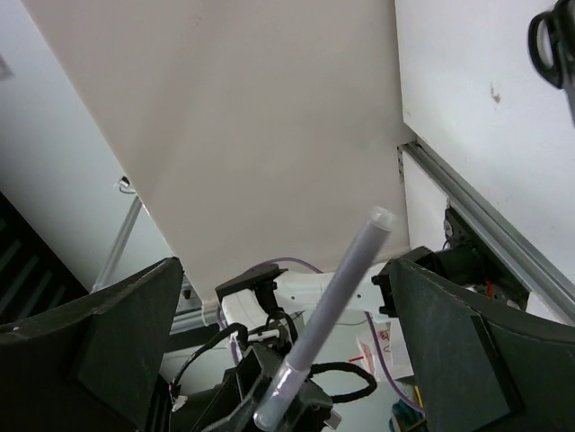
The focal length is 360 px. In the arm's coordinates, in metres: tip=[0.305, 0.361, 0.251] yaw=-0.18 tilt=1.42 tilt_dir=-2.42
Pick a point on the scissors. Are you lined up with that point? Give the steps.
Scissors: pixel (558, 22)
Going straight down, the gripper lands at: (362, 245)
Error right in the picture ≈ -0.088 m (measured in the arm's xy plane; from this camera angle, the point appears right of the landing spot)
Error up in the picture ≈ -0.144 m (measured in the arm's xy plane; from this camera angle, the point appears above the landing spot)
Picture right, in the arm's axes = (cos(yaw), sin(yaw)) = (cos(-0.18), sin(-0.18)) = (0.984, -0.179)
Picture up, in the arm's axes = (-sin(yaw), cos(yaw)) = (0.179, 0.984)
Move = error right × picture right + error up × picture up = -0.088 × (0.984, -0.179) + (-0.144) × (0.179, 0.984) = (-0.112, -0.126) m
New position = tip + move = (0.305, 0.361) + (-0.112, -0.126) = (0.193, 0.235) m
Length of the move = √((-0.112)² + (-0.126)²) = 0.169 m
Lined up (within 0.02 m)? 0.169 ≥ 0.02, so no
